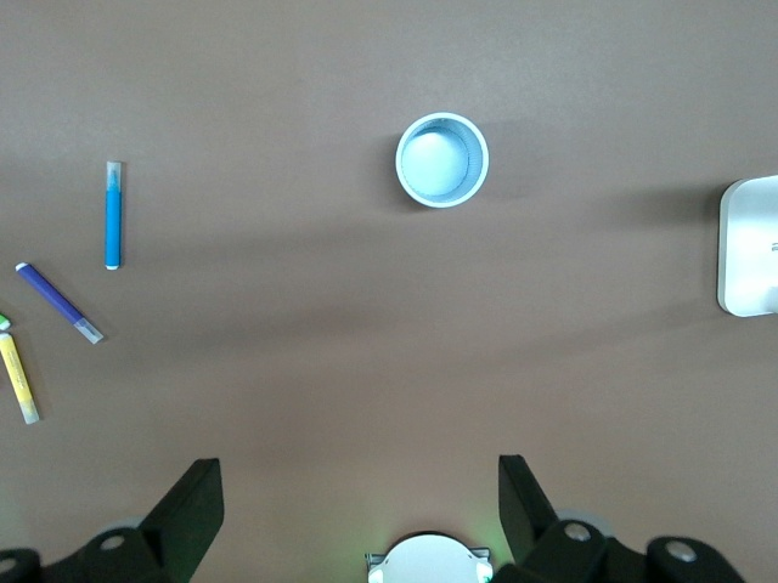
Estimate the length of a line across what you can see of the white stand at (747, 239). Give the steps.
Physical size ≈ 16.7 cm
Endpoints: (747, 180), (747, 316)
Apparent size = 316 − 180 = 136 px
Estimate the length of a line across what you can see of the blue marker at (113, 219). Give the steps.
Physical size ≈ 13.1 cm
Endpoints: (113, 162), (113, 270)
Apparent size = 270 − 162 = 108 px
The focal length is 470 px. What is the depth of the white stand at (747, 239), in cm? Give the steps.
Distance = focal length × physical size / apparent size = 470 × 16.7 / 136 = 57.7 cm
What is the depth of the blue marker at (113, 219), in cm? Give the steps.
Distance = focal length × physical size / apparent size = 470 × 13.1 / 108 = 57.0 cm
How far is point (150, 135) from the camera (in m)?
0.55
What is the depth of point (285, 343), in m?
0.62
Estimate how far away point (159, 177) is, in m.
0.56
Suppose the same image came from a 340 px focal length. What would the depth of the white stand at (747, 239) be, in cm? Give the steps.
Distance = focal length × physical size / apparent size = 340 × 16.7 / 136 = 41.8 cm
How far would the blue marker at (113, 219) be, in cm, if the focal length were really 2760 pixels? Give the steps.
Distance = focal length × physical size / apparent size = 2760 × 13.1 / 108 = 334.8 cm
